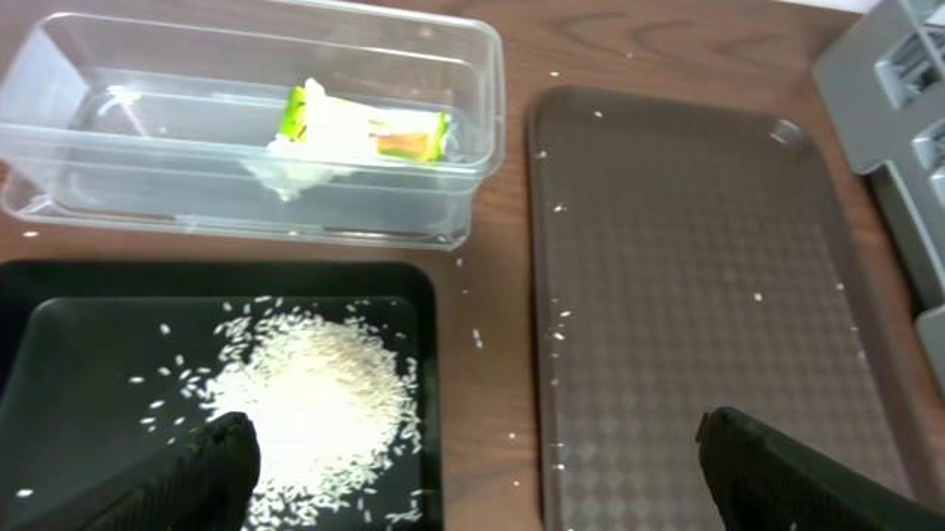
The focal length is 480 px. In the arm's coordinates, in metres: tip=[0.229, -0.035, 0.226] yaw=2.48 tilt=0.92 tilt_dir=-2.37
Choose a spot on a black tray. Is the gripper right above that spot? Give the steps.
Black tray: at (86, 310)
Going straight down, the gripper lands at: (406, 478)
Error right in the image ~ -0.218 m
Error up in the image ~ 0.098 m
Image right, in the arm's axes = (cos(yaw), sin(yaw)) = (cos(2.48), sin(2.48)) = (-0.789, 0.614)
Image up, in the arm's axes = (-sin(yaw), cos(yaw)) = (-0.614, -0.789)
Move = error right * image right + error up * image up = -0.218 * (-0.789, 0.614) + 0.098 * (-0.614, -0.789) = (0.112, -0.211) m
Target = tip + move = (0.229, -0.035) + (0.112, -0.211) = (0.341, -0.246) m
Distance to move = sqrt(0.112**2 + (-0.211)**2) = 0.239 m
Lined up (within 0.02 m)? 0.239 >= 0.02, so no
